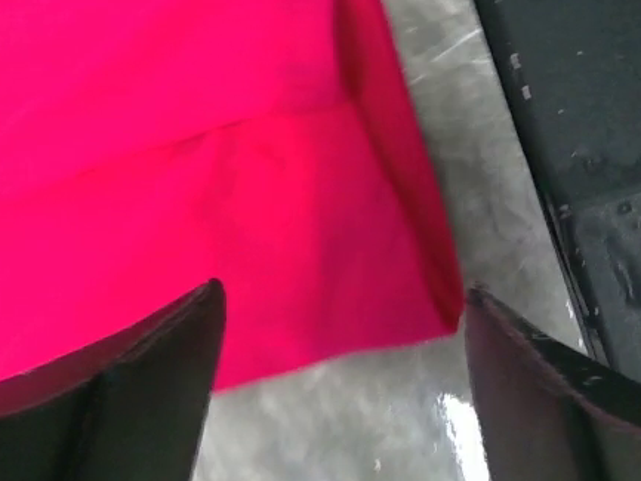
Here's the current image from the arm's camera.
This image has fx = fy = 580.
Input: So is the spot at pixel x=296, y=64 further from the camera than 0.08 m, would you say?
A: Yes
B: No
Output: A
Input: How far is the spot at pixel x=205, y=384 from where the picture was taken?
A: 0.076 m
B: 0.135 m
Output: B
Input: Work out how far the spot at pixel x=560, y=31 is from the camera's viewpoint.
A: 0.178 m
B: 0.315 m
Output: A
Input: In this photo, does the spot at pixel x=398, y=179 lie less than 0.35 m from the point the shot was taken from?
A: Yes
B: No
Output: A
